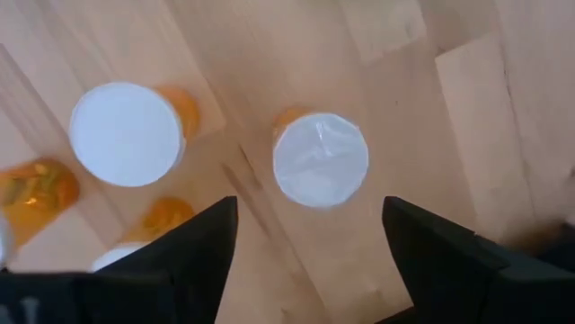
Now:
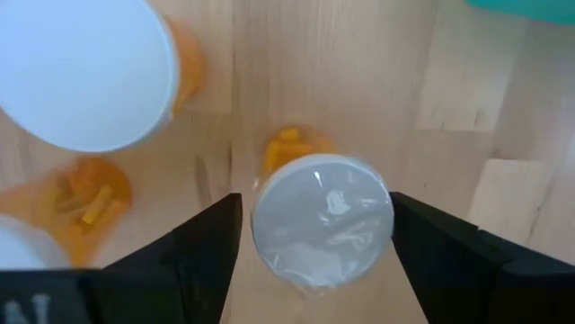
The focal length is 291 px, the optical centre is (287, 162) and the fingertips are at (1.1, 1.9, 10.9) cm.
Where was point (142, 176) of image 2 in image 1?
[194, 196]
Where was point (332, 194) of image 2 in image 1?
[316, 137]
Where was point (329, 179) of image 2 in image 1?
[309, 130]
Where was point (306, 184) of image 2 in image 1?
[297, 137]
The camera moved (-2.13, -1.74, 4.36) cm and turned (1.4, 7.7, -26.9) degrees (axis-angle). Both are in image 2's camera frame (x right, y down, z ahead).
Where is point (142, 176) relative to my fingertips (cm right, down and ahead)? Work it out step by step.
Match in image 1: (194, 196)
Lens distortion: small
Corrected for the turn = (194, 196) rotated by (-1.4, -7.7, 26.9) degrees = (142, 147)
Shift in y = 147 - 176 = -29 px
Pixels from centre = 147 - 162 = -15 px
Depth = (focal length × move down - pixels from centre × move ahead) / shift = (291 × (-1.74) - (-15) × 4.36) / (-29) = (-506.34 - (-65.4)) / (-29) = -440.94 / (-29) = 15.2 cm
Right of the camera = (x - centre x) × depth / focal length = (142 - 287) × 15.2 / 291 = -7.6 cm
Down from the camera = (y - centre y) × depth / focal length = (176 - 162) × 15.2 / 291 = 0.7 cm
From the fingertips = (right, down, depth) - fingertips = (-7.6, 0.7, 15.2) - (1.1, 1.9, 10.9) = (-8.7, -1.2, 4.3) cm
Between the fingers? no
